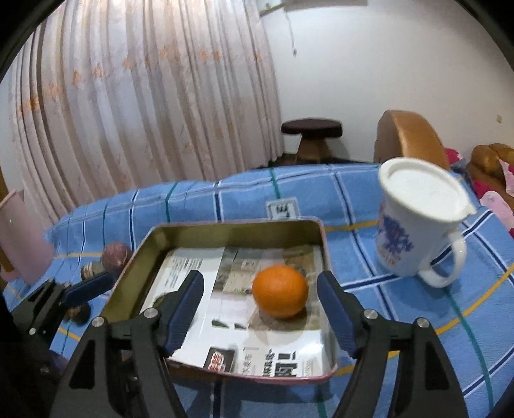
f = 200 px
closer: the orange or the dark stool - the orange
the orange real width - 44 mm
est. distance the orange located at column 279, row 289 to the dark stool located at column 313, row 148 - 1859 mm
